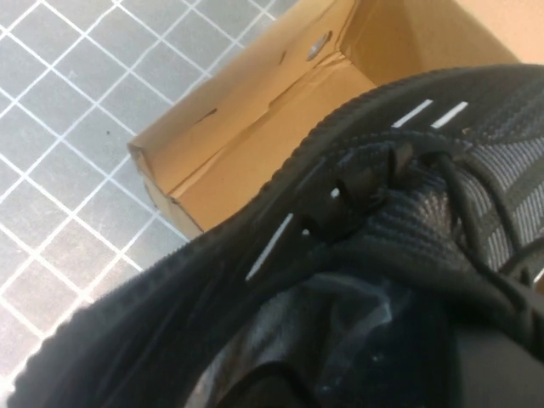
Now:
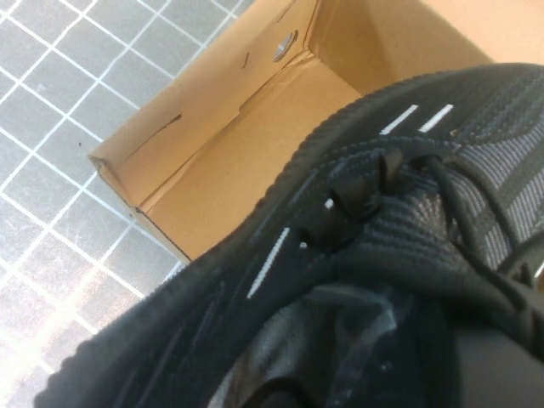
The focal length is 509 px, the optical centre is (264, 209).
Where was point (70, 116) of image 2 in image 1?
[99, 104]
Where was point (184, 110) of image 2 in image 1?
[220, 104]
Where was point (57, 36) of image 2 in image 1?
[91, 23]
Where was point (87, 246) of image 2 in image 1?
[110, 235]
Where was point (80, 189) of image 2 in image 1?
[106, 177]
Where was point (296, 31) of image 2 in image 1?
[330, 31]
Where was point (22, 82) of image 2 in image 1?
[53, 67]
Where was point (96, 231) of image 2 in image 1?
[120, 220]
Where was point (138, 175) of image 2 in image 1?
[168, 166]
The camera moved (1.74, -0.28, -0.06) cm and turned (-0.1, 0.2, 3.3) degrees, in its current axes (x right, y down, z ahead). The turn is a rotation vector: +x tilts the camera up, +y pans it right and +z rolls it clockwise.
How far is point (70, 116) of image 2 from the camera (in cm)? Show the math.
In image 1: (99, 104)
Lens distortion: small
Without the rotation = (99, 104) rotated by (0.1, -0.2, -3.3) degrees = (91, 113)
Shift in x = 91 - 70 = 21 px
Pixels from centre = 91 - 264 = -173 px
Depth = (focal length * move right - pixels from centre * move ahead) / shift = (509 * 1.74 - (-173) * (-0.06)) / 21 = (885.66 - 10.38) / 21 = 875.28 / 21 = 41.7 cm
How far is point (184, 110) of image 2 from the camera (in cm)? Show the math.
In image 1: (220, 104)
Lens distortion: small
Without the rotation = (220, 104) rotated by (0.1, -0.2, -3.3) degrees = (212, 106)
Shift in x = 212 - 184 = 28 px
Pixels from centre = 212 - 264 = -52 px
Depth = (focal length * move right - pixels from centre * move ahead) / shift = (509 * 1.74 - (-52) * (-0.06)) / 28 = (885.66 - 3.12) / 28 = 882.54 / 28 = 31.5 cm
